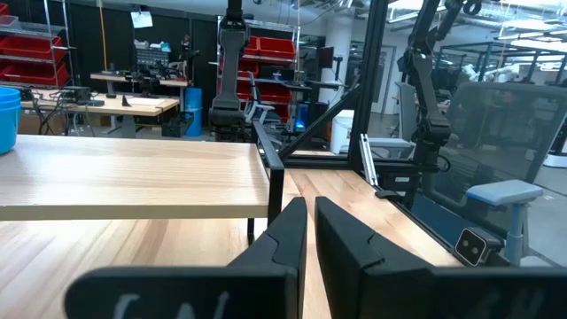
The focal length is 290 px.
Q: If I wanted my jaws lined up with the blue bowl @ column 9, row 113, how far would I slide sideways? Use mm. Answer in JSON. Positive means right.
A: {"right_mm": -281}
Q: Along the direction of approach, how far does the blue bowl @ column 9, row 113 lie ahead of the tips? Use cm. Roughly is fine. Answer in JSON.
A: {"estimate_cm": 18}
